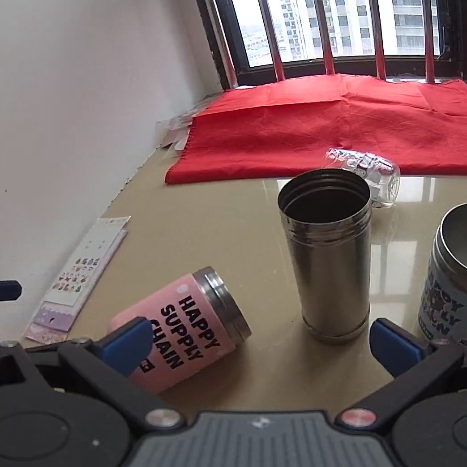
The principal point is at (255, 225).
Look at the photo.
Q1. In the camera's frame, with x right, y down, z forward, what is the (x, y, z) position of the steel tumbler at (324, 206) in centimeters?
A1. (4.5, -2.6, 24.0)

Q2. From the gripper camera's point of view, where exactly is the pink cup? Please answer with x, y, z in centimeters using the axes x right, y down, z forward.
A2. (-5.2, 6.3, 26.0)

